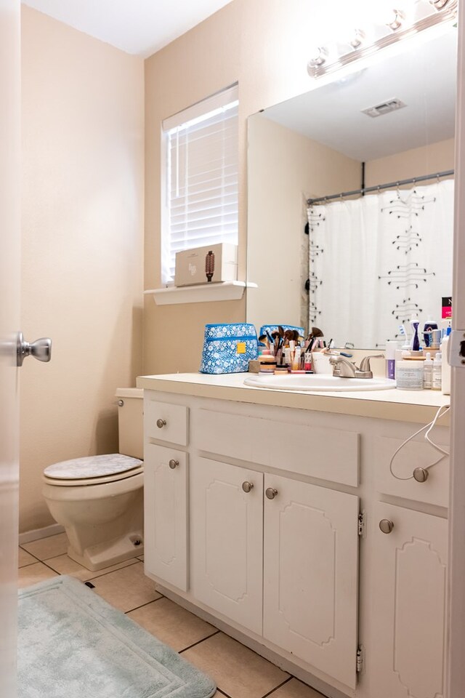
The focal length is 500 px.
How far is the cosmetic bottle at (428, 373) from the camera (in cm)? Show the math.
Edges: (428, 351), (428, 389)
True span parallel to the image plane ≈ 10.8 cm
Apparent span = 389 - 351 = 38 px
Depth = focal length * true span / apparent span = 500 * 10.8 / 38 = 142.1 cm
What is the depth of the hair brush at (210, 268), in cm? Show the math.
Edges: (209, 250), (209, 282)
True span parallel to the image plane ≈ 15.0 cm
Apparent span = 282 - 250 = 32 px
Depth = focal length * true span / apparent span = 500 * 15.0 / 32 = 234.4 cm
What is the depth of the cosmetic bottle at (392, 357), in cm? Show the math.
Edges: (391, 340), (388, 379)
True span parallel to the image plane ≈ 13.0 cm
Apparent span = sqrt((391 - 388)^2 + (379 - 340)^2) = 39 px
Depth = focal length * true span / apparent span = 500 * 13.0 / 39 = 166.7 cm
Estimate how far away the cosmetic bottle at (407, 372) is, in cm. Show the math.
Edges: (409, 359), (409, 390)
True span parallel to the image plane ≈ 8.9 cm
Apparent span = 390 - 359 = 31 px
Depth = focal length * true span / apparent span = 500 * 8.9 / 31 = 143.5 cm
